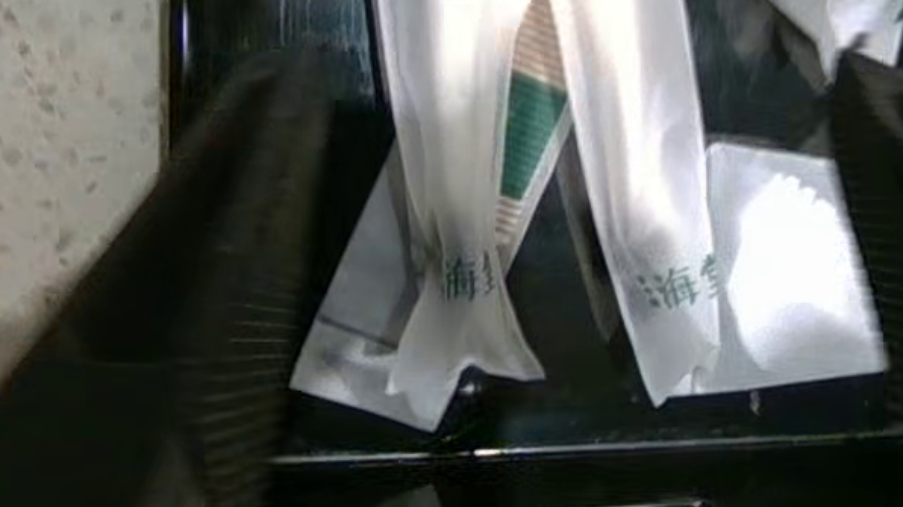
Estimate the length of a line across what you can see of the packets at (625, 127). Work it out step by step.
Actual size ≈ 3.0 cm
Edge pixels: (577, 132), (702, 120)
Size in the image = √((702 - 577)² + (132 - 120)²) = 126 px
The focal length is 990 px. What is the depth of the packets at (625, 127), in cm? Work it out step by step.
Depth = focal length × actual size / size in the image = 990 × 3.0 / 126 = 23.6 cm
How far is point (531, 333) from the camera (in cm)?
25.3
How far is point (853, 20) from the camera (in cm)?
22.2
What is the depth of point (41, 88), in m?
0.232
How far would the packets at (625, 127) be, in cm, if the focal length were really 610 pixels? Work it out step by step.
Depth = focal length × actual size / size in the image = 610 × 3.0 / 126 = 14.5 cm
